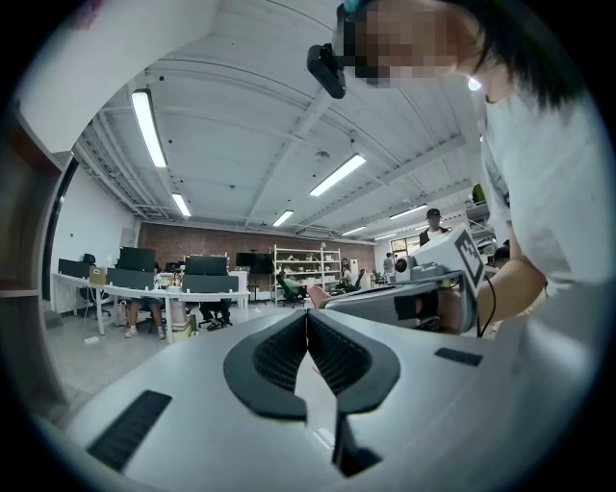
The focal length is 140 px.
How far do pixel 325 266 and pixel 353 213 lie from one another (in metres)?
1.92

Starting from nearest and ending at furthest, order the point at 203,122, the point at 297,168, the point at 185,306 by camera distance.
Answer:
the point at 203,122 → the point at 185,306 → the point at 297,168

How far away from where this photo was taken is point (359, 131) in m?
1.60

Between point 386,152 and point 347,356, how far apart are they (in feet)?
9.03

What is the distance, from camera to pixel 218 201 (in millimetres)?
3197

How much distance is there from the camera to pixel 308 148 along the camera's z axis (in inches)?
76.60

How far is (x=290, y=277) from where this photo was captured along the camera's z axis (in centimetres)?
444.9

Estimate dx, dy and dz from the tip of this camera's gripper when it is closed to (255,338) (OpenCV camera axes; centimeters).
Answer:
(-3.4, -0.2, -4.3)

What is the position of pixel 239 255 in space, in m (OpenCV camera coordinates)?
(-1.999, 0.392, 4.183)

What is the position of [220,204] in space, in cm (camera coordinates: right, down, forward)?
(-215.0, -98.2, 335.1)

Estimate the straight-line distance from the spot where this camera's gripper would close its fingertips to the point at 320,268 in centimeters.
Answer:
466.9

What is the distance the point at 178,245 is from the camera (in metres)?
3.46

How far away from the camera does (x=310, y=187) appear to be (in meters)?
3.00

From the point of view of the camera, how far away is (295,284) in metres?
3.94

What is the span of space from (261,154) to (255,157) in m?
0.12

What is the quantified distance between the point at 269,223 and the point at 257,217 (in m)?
0.48

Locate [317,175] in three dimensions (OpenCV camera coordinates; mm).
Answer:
(236, -1280, 2603)

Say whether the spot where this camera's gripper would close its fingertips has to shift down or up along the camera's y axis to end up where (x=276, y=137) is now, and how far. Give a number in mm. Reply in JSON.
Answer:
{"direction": "up", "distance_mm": 1496}

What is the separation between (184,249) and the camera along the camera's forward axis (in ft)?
11.55

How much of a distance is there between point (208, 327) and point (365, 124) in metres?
3.82

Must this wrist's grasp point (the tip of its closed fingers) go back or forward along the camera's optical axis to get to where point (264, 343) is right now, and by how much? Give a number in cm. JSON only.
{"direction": "back", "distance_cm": 4.5}

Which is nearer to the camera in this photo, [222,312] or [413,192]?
[222,312]

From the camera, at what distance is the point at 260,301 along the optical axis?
429.4cm

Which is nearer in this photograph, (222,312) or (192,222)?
(222,312)

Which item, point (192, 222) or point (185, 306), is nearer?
point (185, 306)

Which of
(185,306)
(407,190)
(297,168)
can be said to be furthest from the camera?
(407,190)

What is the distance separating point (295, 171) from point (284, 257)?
9.106 feet
